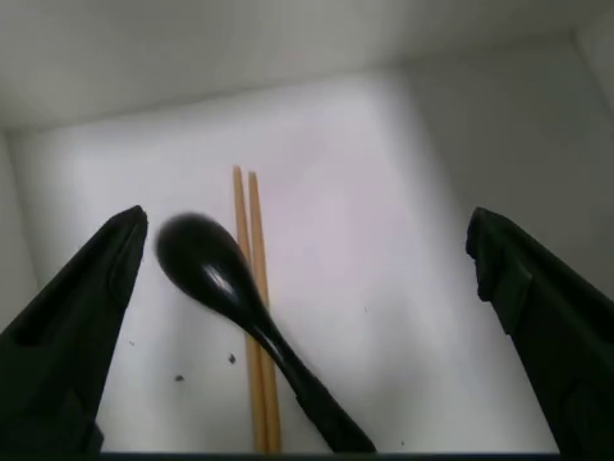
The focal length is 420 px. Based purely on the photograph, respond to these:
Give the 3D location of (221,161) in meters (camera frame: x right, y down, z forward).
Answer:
(-0.048, -0.038, 0.228)

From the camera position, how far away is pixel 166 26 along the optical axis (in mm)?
182

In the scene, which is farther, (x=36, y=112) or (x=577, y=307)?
(x=36, y=112)

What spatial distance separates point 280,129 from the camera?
235 millimetres

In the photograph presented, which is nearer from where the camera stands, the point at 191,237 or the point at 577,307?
the point at 577,307

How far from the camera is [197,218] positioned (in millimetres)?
205

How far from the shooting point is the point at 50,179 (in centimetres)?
21.9

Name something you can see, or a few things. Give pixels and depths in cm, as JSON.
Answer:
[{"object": "black spoon", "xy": [209, 263], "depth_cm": 19.1}]

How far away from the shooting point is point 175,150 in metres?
0.23

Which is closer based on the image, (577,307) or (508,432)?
(577,307)

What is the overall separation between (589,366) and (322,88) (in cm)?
20.1

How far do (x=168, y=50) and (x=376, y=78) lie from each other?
0.12 meters

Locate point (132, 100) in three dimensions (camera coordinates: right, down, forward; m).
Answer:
(-0.095, -0.071, 0.219)

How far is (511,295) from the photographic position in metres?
0.10

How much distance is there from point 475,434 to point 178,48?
24.2cm

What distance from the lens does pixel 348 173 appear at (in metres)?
0.24

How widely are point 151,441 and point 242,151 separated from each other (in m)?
0.16

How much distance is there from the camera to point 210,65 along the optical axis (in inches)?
8.32
